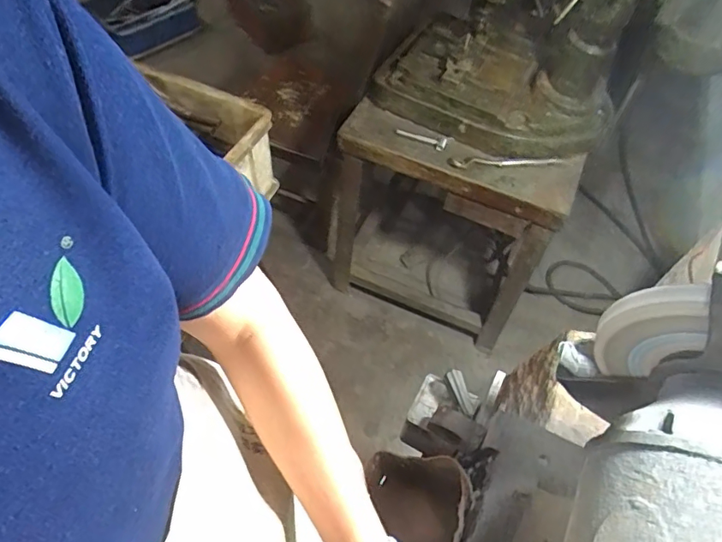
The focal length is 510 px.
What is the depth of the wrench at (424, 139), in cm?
109.5
